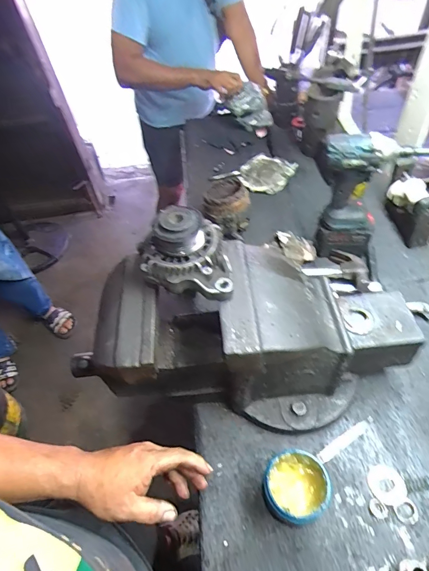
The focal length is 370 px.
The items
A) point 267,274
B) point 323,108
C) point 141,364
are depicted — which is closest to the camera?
point 141,364

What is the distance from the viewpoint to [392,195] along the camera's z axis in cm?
89.0

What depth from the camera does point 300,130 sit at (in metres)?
1.188

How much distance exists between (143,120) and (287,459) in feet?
4.549

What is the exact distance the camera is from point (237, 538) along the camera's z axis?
1.842ft

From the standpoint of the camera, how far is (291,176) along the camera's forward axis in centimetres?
106.7

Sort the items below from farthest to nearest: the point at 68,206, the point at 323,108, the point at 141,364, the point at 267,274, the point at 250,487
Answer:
the point at 68,206 → the point at 323,108 → the point at 250,487 → the point at 267,274 → the point at 141,364

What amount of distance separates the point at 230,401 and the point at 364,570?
298mm

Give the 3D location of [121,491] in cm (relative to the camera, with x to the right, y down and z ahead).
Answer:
(-11.0, 24.5, 43.7)

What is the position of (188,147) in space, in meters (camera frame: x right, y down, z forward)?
(-0.095, -0.498, 1.332)

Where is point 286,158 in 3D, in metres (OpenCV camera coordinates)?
(0.217, -0.386, 1.117)

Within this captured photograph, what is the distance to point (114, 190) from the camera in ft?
8.098

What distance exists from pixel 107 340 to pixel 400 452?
51.3 centimetres

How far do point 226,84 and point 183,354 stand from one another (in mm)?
892

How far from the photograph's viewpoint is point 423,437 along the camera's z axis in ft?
2.065

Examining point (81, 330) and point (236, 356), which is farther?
point (81, 330)

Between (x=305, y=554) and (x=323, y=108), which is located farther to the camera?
(x=323, y=108)

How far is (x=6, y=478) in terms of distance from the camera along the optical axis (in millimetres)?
421

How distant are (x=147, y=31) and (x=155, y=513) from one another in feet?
4.230

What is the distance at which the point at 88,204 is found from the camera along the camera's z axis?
224.8 cm

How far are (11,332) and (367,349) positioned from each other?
169.4 centimetres

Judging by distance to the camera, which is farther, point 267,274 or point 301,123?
point 301,123

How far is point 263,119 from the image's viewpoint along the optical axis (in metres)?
1.211
